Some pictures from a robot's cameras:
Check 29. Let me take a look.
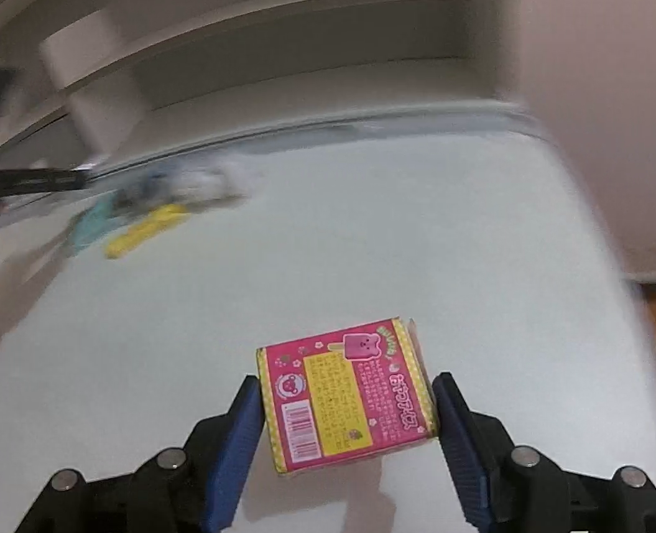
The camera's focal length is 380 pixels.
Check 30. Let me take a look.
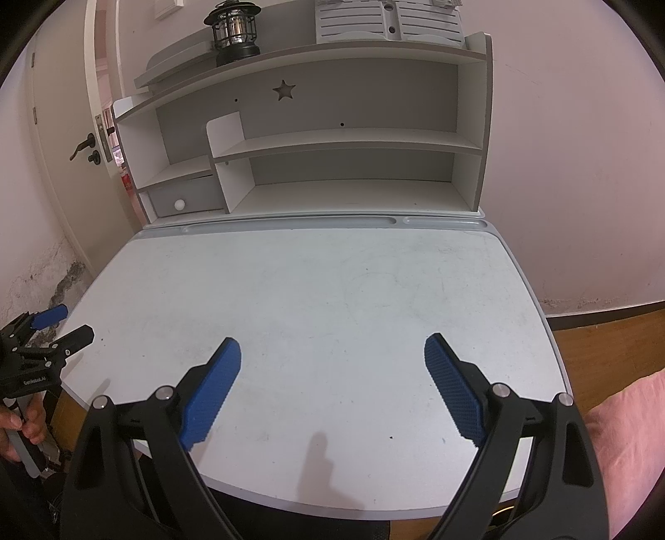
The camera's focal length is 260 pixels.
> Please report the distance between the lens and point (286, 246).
Point (286, 246) sits about 15.0 inches away.
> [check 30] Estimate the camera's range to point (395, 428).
About 7.0 inches from the camera.
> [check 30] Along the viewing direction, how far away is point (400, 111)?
Roughly 17.2 inches.
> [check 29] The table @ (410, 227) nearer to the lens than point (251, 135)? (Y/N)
Y
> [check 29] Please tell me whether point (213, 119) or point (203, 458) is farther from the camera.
I'd go with point (213, 119).
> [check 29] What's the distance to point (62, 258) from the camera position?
Approximately 12.8 inches.
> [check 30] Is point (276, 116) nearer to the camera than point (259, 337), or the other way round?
Point (259, 337) sits closer.
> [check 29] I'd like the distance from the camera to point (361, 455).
Close to 4.0 inches.
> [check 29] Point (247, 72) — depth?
Depth: 18.9 inches.
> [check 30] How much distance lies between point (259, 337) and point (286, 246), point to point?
About 6.4 inches, straight-line.
